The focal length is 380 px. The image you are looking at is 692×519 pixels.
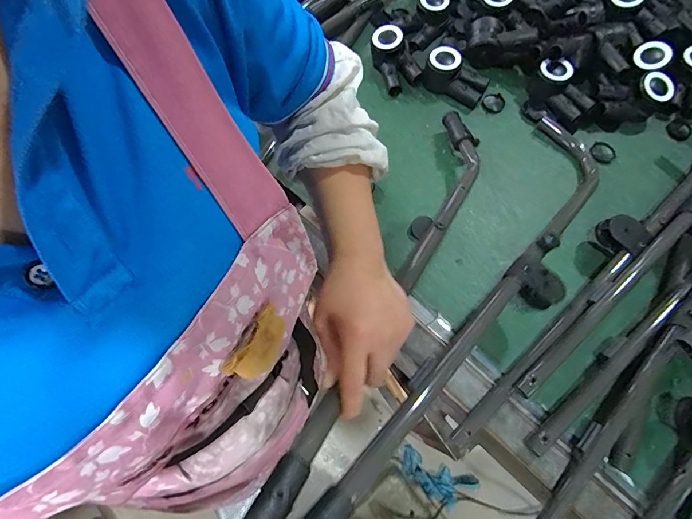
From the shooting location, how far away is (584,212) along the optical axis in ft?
1.83

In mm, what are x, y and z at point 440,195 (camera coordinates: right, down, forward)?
(139, -95, 562)

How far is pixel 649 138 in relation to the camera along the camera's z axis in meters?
0.61

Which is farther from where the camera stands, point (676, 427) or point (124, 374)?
point (676, 427)

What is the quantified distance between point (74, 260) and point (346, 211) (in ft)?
0.75

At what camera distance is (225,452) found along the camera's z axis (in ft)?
1.19

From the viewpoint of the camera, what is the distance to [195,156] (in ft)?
0.63

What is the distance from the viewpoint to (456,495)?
1.14m

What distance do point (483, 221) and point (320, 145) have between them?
1.003ft

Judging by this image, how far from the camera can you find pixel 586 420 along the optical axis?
45.5 cm

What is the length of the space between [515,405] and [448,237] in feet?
0.75

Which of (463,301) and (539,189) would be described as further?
(539,189)

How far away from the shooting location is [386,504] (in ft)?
3.55

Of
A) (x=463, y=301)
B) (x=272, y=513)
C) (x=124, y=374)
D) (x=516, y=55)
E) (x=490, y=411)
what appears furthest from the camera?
(x=516, y=55)

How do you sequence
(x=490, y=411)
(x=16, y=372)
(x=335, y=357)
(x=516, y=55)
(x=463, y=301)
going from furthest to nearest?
(x=516, y=55) → (x=463, y=301) → (x=490, y=411) → (x=335, y=357) → (x=16, y=372)

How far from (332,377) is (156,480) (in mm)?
196

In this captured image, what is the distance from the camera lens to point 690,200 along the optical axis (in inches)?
19.34

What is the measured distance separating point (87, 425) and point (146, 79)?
157 millimetres

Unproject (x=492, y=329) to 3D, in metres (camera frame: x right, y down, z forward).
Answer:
(0.188, 0.089, 0.491)

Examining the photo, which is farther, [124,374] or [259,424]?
[259,424]

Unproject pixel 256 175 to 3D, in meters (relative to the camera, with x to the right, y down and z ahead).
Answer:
(-0.050, -0.047, 0.213)

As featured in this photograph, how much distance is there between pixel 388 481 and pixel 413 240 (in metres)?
0.87

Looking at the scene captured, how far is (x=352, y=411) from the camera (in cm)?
30.2
